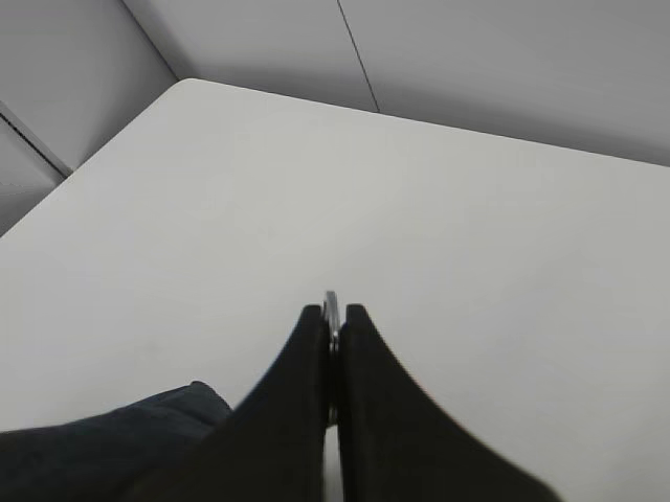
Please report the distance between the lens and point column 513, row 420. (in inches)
11.8in
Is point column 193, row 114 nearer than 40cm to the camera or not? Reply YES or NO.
NO
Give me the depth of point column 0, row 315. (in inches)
22.1in
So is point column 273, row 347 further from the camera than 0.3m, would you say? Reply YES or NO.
YES
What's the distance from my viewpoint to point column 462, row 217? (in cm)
41.4cm
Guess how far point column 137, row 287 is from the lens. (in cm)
50.9cm
